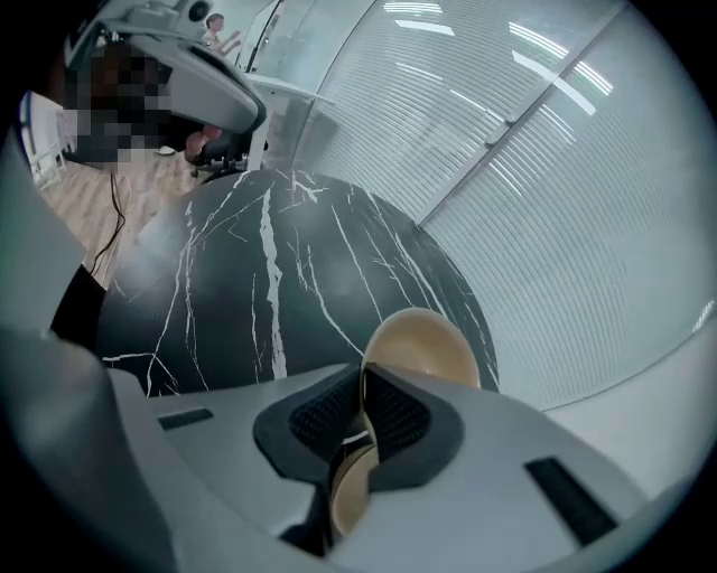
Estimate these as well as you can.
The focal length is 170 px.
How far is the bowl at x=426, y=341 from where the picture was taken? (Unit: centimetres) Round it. 15 centimetres or so.
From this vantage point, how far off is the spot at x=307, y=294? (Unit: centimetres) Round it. Estimated at 22 centimetres.
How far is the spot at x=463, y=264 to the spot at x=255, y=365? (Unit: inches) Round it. It comes to 27 inches.
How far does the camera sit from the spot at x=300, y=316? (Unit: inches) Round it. About 8 inches.
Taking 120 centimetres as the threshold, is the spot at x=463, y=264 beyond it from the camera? No.
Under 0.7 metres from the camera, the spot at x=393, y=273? Yes.
